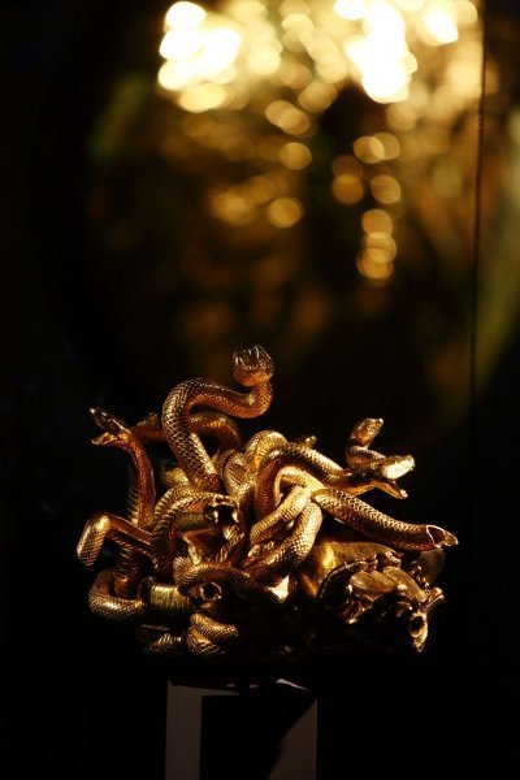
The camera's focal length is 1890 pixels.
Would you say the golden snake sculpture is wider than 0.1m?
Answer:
Yes
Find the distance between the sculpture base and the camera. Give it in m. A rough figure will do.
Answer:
1.4m
